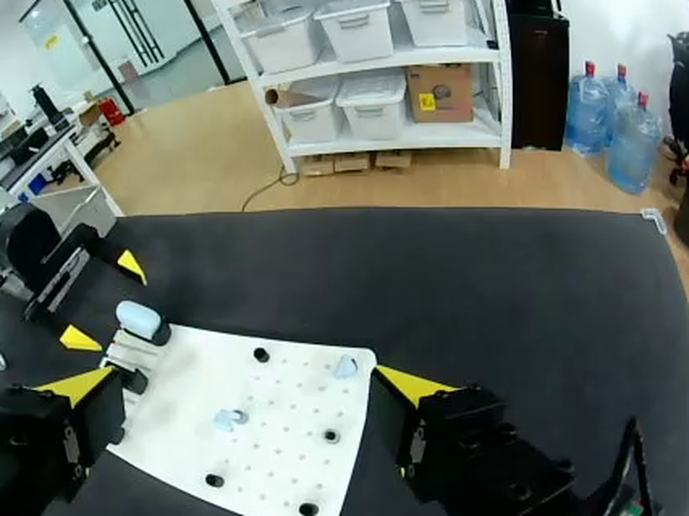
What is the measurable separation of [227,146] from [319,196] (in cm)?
102.9

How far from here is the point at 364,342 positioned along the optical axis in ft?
0.98

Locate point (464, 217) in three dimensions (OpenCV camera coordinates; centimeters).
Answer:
(13.8, -4.4, 36.9)

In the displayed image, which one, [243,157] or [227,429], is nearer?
[227,429]

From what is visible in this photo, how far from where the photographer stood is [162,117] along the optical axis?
3142mm

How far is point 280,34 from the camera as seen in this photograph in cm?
120.0

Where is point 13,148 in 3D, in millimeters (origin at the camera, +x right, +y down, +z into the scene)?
(-1979, -711, 1284)

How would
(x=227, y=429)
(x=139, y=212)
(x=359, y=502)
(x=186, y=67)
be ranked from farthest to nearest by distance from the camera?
(x=186, y=67) → (x=139, y=212) → (x=227, y=429) → (x=359, y=502)

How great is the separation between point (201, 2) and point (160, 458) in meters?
3.80

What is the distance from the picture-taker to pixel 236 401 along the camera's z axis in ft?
0.88

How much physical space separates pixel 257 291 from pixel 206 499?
0.22 meters

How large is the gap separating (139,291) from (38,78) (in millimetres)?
5135

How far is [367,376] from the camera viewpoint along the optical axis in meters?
0.27

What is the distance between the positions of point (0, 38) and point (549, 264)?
553.1 cm

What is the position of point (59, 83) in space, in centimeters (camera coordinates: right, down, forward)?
(-388.4, -260.1, 313.3)

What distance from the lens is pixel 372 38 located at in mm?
1155

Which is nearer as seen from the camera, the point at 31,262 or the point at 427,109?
the point at 31,262

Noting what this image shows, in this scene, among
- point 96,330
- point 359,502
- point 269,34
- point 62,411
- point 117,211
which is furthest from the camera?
point 117,211

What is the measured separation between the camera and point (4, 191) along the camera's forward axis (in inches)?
9.86

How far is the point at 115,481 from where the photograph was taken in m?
0.22

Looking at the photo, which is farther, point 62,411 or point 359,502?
point 359,502

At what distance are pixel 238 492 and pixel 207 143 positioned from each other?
8.482 feet

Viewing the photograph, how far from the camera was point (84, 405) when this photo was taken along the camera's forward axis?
0.06 meters
